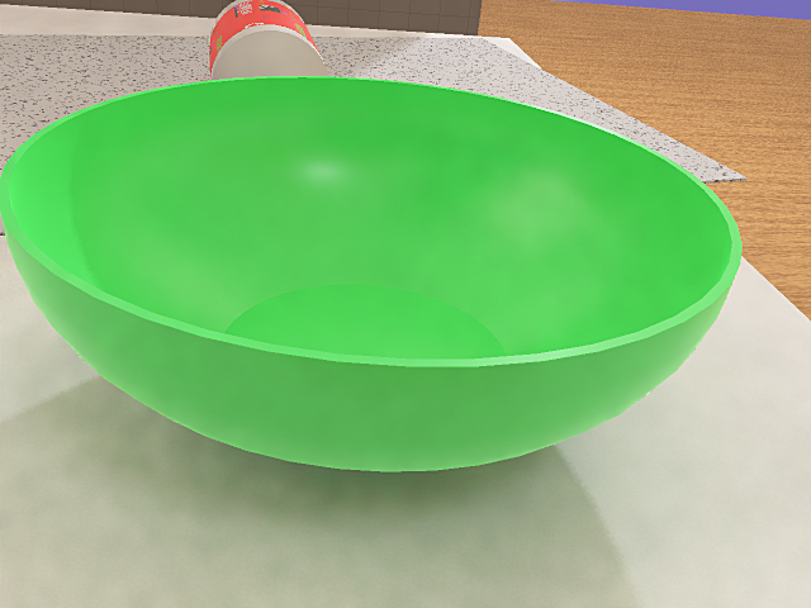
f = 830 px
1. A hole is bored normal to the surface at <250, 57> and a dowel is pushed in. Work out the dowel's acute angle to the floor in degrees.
45°
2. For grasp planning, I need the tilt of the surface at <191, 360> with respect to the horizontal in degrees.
86°
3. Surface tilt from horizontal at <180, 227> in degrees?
44°
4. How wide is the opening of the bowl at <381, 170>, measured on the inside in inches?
8 in
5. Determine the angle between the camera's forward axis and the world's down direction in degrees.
60°
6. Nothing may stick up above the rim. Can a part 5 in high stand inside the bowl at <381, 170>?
No
